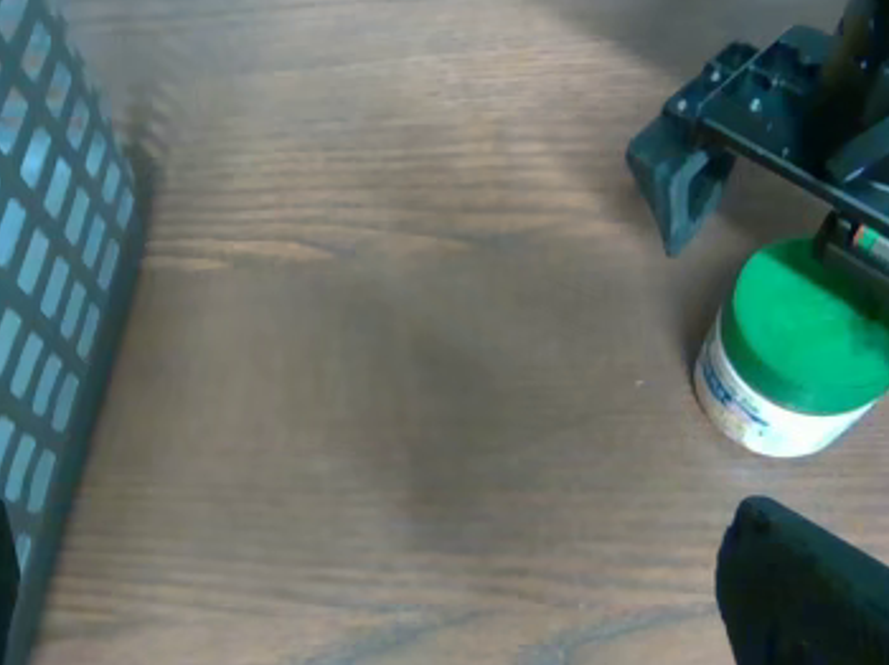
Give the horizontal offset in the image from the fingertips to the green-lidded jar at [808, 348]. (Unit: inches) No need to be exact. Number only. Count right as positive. +6
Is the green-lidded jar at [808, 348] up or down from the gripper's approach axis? down
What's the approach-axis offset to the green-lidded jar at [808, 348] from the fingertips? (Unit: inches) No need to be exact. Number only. 7
